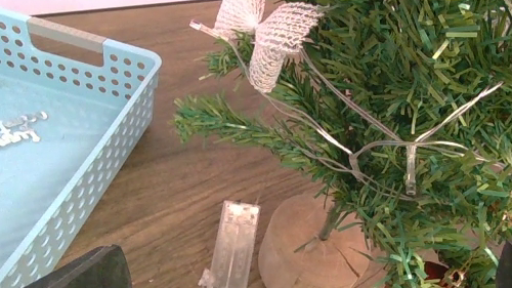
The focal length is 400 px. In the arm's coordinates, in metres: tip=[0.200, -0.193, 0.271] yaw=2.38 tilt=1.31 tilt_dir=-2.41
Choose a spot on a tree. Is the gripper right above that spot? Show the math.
Tree: pixel (411, 58)
Going straight down, the gripper lands: below the image
Error right in the image ≈ 0.041 m
Error up in the image ≈ 0.096 m
Image right, in the arm's axes = (cos(yaw), sin(yaw)) = (cos(2.38), sin(2.38)) = (-0.724, 0.690)
Image up, in the arm's axes = (-sin(yaw), cos(yaw)) = (-0.690, -0.724)
Move = error right × image right + error up × image up = 0.041 × (-0.724, 0.690) + 0.096 × (-0.690, -0.724) = (-0.096, -0.041) m
New position = tip + move = (0.200, -0.193) + (-0.096, -0.041) = (0.104, -0.234) m
Distance to move = √((-0.096)² + (-0.041)²) = 0.104 m
Lined up (within 0.02 m)? 0.104 ≥ 0.02, so no
